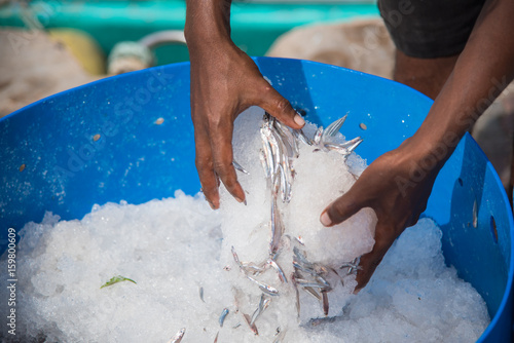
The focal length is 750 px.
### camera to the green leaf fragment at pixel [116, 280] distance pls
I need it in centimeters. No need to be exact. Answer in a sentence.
From the viewpoint of this photo, the green leaf fragment at pixel [116, 280] is 79 centimeters away.

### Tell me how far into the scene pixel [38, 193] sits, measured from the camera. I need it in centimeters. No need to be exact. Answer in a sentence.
Relative to the camera, pixel [38, 193] sits at a depth of 82 centimeters.

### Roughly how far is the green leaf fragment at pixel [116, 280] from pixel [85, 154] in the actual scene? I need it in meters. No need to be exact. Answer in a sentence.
distance from the green leaf fragment at pixel [116, 280] to pixel [85, 154] is roughly 0.15 meters

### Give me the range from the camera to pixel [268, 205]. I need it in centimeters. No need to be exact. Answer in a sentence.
From where the picture was taken, pixel [268, 205] is about 72 centimeters away.

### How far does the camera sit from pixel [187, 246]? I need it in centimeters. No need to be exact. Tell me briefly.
Pixel [187, 246] lies at roughly 85 centimeters from the camera.

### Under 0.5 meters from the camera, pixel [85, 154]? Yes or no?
no

